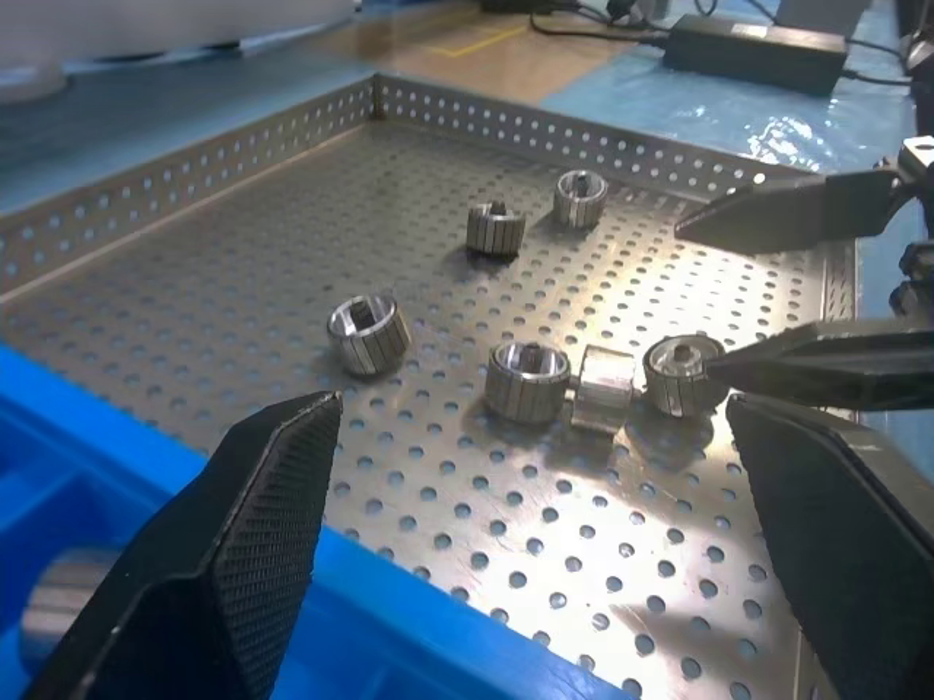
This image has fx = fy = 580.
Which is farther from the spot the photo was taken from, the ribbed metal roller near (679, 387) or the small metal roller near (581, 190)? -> small metal roller
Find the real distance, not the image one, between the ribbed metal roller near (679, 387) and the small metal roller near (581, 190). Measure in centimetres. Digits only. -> 18.1
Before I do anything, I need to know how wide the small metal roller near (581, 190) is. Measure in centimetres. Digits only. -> 3.2
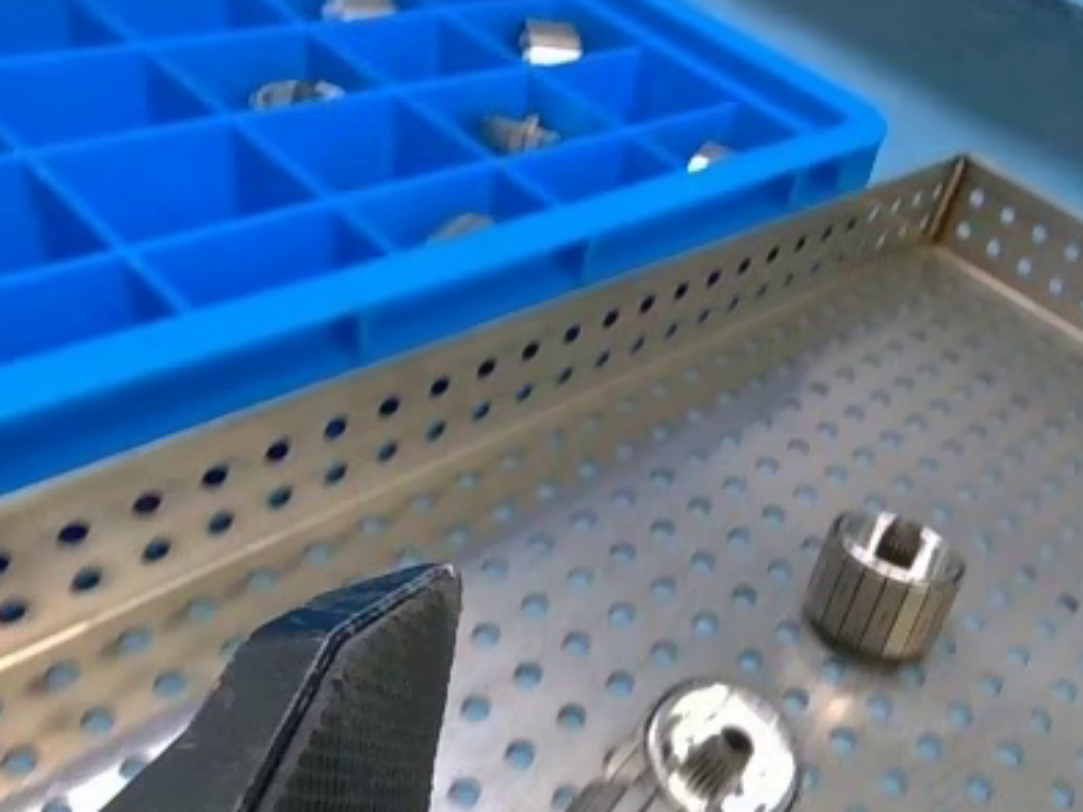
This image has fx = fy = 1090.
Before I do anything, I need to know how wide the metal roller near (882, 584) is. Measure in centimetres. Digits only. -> 3.4
